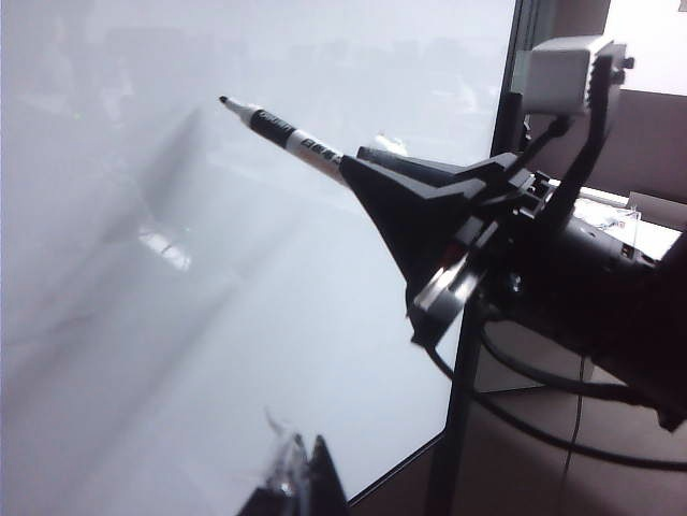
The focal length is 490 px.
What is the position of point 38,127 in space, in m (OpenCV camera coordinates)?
(-0.164, -0.069, 0.254)

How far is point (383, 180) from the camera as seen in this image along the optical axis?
244 mm

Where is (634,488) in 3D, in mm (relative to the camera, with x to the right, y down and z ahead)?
(844, 685, 1459)

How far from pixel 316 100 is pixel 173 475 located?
317 mm

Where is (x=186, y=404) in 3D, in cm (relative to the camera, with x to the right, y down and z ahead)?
(-12.9, 11.3, 37.9)

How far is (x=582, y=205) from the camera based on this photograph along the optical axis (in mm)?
1510

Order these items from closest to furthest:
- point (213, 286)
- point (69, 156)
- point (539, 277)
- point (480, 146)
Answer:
1. point (539, 277)
2. point (69, 156)
3. point (213, 286)
4. point (480, 146)

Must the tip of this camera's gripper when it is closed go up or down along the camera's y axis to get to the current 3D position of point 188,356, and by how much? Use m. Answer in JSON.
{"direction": "down", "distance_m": 0.035}

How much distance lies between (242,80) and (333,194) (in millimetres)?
124

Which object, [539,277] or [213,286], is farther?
[213,286]

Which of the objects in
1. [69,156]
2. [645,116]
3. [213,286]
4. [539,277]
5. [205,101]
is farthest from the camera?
[645,116]

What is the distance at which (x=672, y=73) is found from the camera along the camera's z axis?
8.065 feet

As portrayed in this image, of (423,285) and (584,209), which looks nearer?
(423,285)

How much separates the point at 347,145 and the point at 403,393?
338 millimetres

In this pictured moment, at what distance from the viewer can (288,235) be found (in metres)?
0.395

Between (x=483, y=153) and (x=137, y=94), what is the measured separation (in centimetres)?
38.7

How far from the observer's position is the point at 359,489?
60.7 centimetres

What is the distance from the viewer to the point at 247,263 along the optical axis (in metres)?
0.375

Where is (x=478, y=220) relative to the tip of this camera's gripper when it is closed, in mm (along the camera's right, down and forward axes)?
(66, -55, 126)

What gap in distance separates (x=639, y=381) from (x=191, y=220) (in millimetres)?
273

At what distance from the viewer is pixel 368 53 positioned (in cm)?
39.1

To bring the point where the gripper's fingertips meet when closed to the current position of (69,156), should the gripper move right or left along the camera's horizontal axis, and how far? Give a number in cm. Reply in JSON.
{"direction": "left", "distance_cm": 14.6}

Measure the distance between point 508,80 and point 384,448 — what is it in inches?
18.19

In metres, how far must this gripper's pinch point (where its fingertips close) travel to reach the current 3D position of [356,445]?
0.510

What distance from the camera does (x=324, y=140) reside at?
0.388 m

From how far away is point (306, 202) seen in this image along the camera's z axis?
0.397 m
